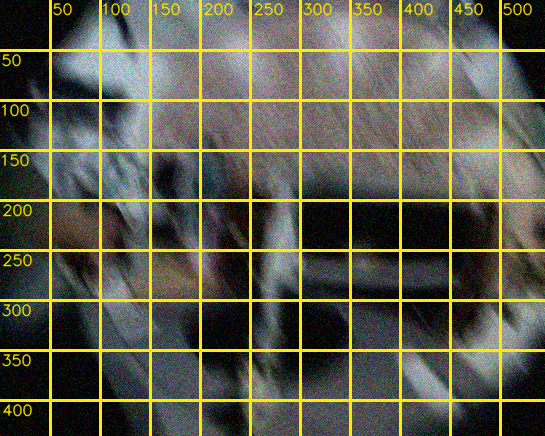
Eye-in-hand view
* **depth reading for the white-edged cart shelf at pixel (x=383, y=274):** 30.5 centimetres
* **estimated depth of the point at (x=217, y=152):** 80.8 centimetres
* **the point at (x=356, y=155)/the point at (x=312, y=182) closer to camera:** the point at (x=312, y=182)
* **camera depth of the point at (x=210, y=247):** 62.8 centimetres
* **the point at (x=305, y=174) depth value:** 35.6 centimetres
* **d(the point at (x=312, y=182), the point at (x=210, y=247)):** 58.4 centimetres
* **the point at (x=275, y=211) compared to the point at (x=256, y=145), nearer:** the point at (x=275, y=211)
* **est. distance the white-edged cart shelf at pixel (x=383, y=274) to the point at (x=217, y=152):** 109.7 centimetres
